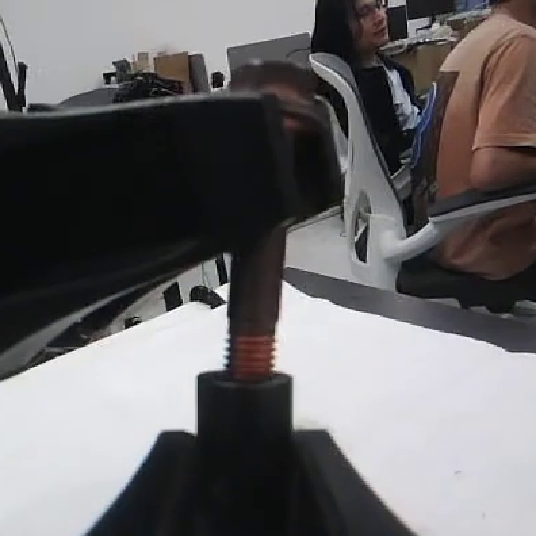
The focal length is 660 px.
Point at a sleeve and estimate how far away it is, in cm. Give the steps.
Location: (510, 118)
Edges: (510, 38), (510, 146)
Apparent size = 146 − 38 = 108 px
Actual size ≈ 21.5 cm
Distance from the camera = focal length × actual size / apparent size = 660 × 21.5 / 108 = 131.4 cm
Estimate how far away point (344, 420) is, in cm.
55.0
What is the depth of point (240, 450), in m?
0.111
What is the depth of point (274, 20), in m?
4.398
